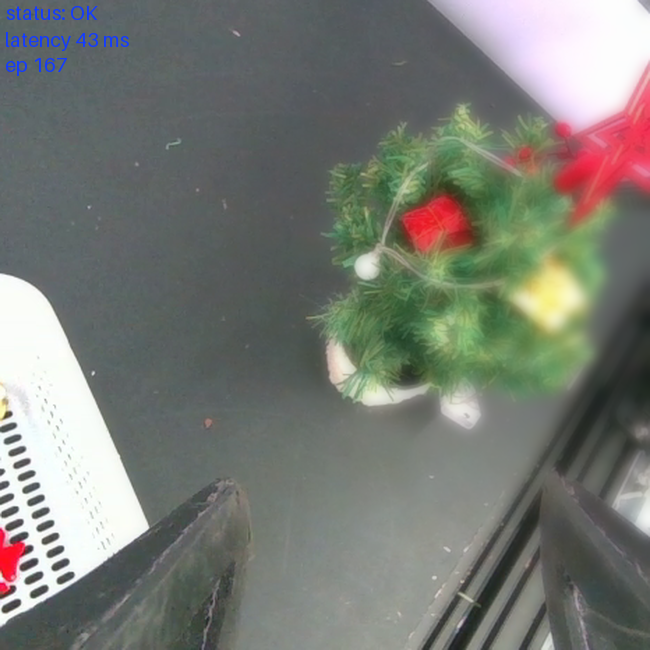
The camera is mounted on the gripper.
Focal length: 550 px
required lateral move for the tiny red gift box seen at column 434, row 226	right
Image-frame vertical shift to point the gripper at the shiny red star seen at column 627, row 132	up
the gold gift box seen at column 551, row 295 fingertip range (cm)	24.2
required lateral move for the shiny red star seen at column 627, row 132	right
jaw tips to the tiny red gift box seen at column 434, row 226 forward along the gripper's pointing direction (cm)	23.7
